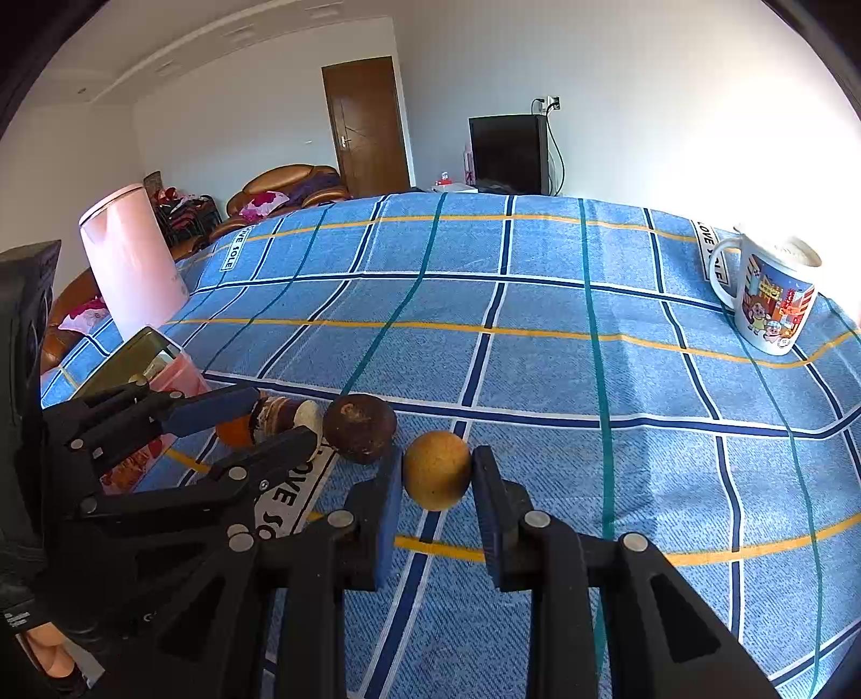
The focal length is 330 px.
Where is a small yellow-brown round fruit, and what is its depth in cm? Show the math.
Pixel: (437, 468)
Edge pixels: (437, 430), (437, 511)
Size in the image = 511 - 430 = 81 px
Actual size ≈ 2.9 cm
Distance from the camera = focal length · actual size / size in the image = 330 · 2.9 / 81 = 11.8 cm
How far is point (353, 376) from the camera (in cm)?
21.5
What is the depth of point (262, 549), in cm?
6.4
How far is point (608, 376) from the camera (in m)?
0.185
